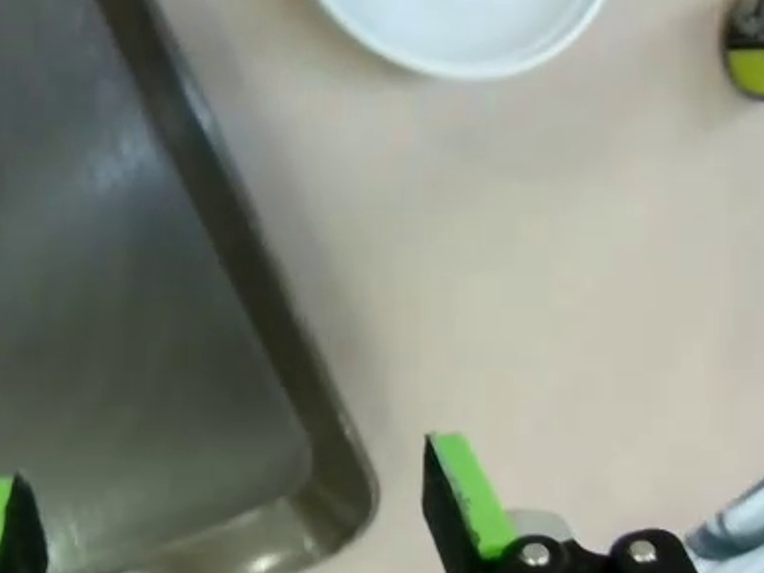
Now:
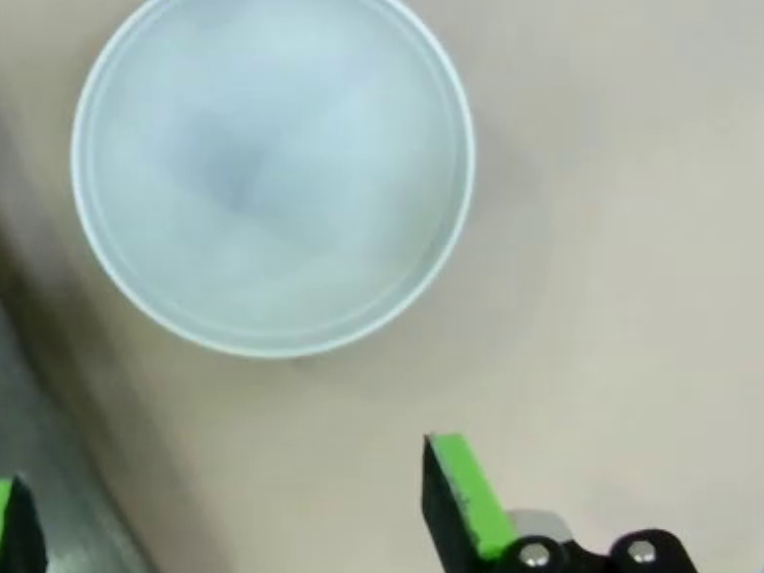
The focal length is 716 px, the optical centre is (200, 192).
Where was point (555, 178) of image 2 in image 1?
out of view
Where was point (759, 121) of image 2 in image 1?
out of view
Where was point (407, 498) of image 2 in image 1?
[563, 292]
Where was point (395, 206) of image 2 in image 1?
out of view
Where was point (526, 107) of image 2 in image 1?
out of view
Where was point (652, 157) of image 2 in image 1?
out of view
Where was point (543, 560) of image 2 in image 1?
on the gripper
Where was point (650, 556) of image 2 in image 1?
on the gripper
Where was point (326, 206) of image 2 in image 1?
out of view
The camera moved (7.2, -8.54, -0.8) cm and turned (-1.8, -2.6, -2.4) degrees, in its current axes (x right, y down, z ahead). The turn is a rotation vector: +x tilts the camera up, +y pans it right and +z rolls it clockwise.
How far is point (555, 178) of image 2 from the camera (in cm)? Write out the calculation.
In image 1: out of view, so can't triangulate
Depth ≈ 23.7 cm
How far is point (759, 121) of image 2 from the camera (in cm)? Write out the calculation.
In image 1: out of view, so can't triangulate
Depth ≈ 22.9 cm
